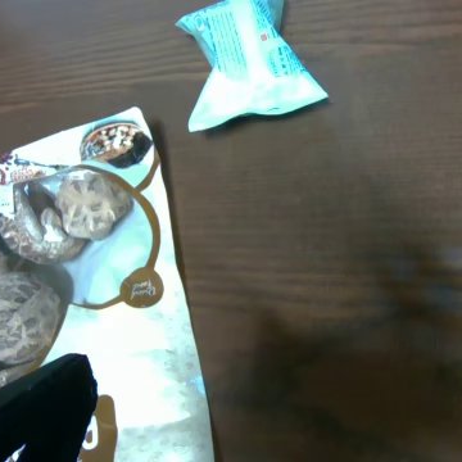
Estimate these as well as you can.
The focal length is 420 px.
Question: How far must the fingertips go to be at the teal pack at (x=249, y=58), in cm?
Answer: It measures 21.7 centimeters.

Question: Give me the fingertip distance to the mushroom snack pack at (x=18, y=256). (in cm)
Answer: I'd put it at 19.1 centimeters.

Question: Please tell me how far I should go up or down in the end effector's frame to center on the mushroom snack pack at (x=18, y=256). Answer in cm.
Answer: Move 3.6 centimeters down.

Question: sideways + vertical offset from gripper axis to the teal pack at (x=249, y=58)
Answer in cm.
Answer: You'd move 2.5 centimeters left and 5.5 centimeters up.

